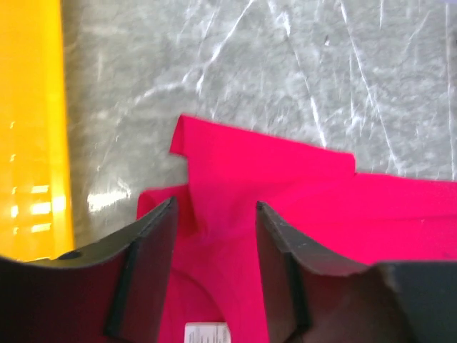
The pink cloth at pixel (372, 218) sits 34 centimetres from the camera.
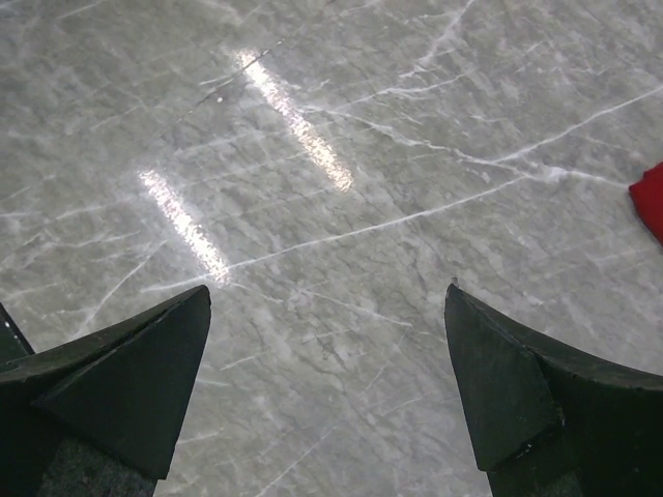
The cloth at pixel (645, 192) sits 31 centimetres from the camera.
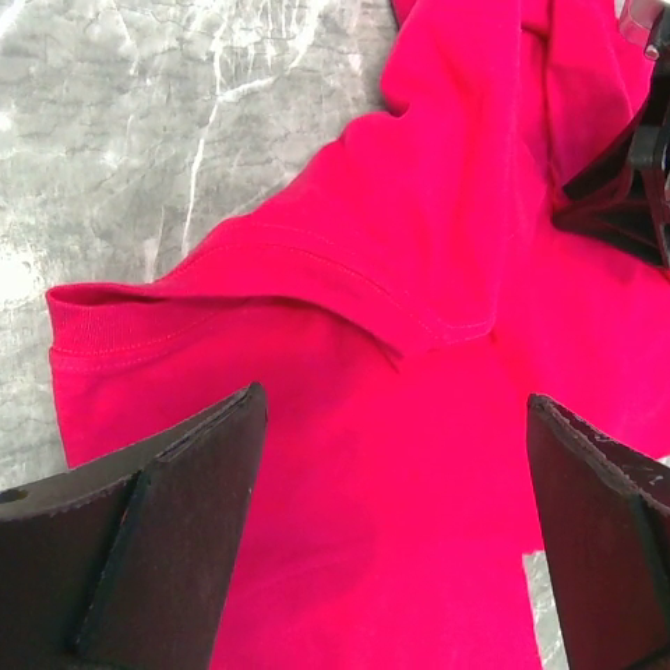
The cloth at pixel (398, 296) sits 26 centimetres from the camera.
